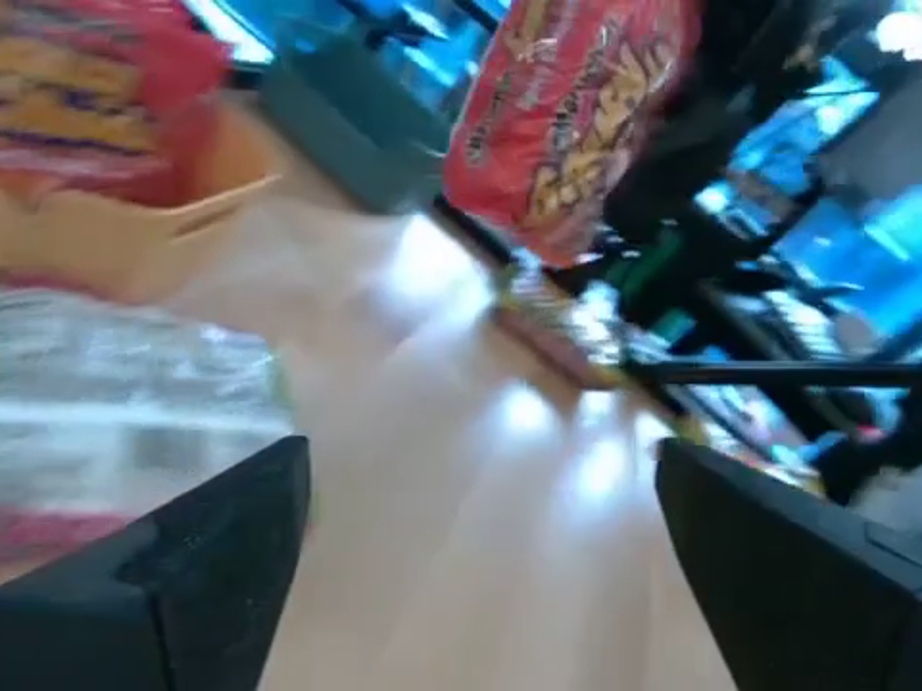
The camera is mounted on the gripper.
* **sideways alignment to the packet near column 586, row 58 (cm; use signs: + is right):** 5.6
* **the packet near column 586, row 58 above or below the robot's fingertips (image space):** above
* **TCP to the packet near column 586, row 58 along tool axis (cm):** 18.3
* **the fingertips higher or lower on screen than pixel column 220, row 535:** higher
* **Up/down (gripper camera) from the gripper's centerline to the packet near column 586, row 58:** up
